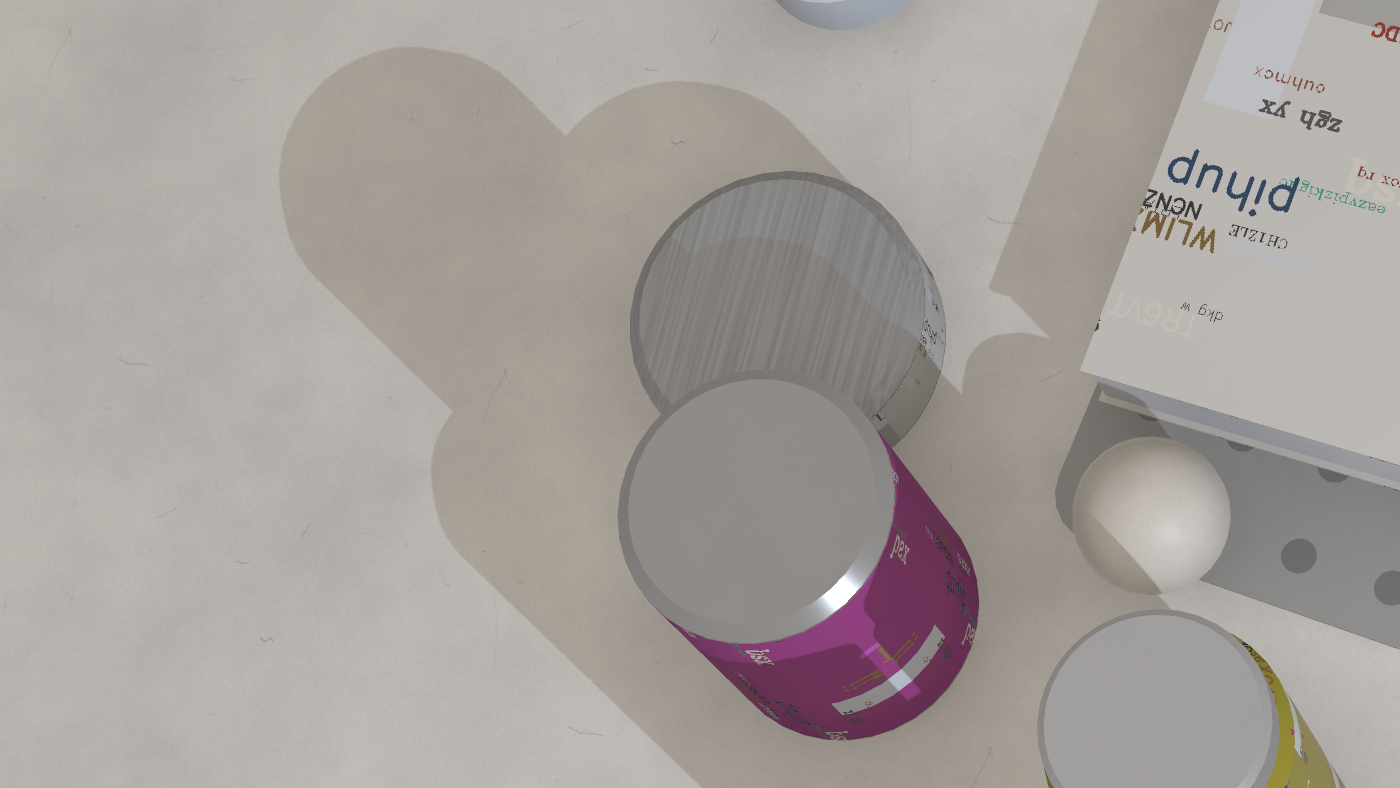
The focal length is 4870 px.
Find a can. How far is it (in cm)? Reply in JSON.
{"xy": [798, 554], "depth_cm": 124.8}
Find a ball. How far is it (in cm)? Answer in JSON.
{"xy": [1151, 515], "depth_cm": 129.7}
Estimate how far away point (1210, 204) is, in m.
1.336
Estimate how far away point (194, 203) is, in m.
1.453
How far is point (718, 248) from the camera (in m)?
1.364
